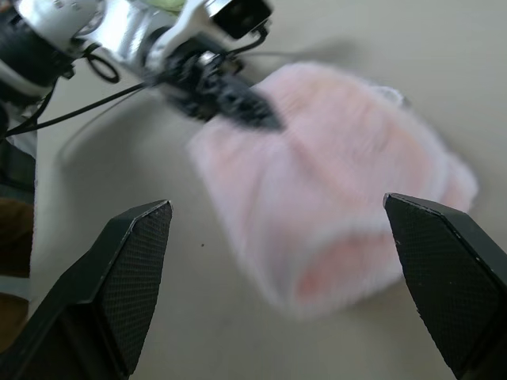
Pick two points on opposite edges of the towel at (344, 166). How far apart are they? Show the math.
Actual size ≈ 13.7 cm
Edge pixels: (234, 257), (411, 112)
Size in the image = sqrt((411 - 234)^2 + (257 - 112)^2) = 229 px
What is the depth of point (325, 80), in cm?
22.3
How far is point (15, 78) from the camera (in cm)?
26.2
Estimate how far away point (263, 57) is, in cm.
31.3
